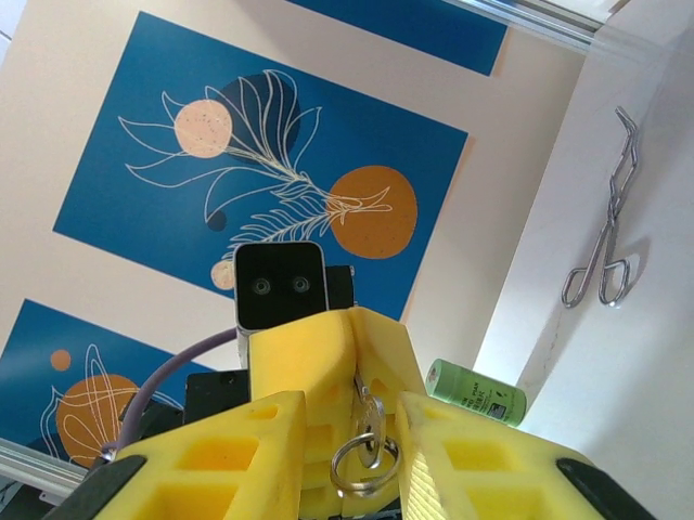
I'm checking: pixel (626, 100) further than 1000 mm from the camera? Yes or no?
no
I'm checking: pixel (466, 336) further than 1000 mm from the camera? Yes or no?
no
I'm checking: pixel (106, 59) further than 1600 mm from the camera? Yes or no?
no
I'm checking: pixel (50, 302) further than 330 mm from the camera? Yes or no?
yes
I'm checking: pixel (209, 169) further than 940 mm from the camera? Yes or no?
no
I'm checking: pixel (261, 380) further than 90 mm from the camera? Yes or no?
yes
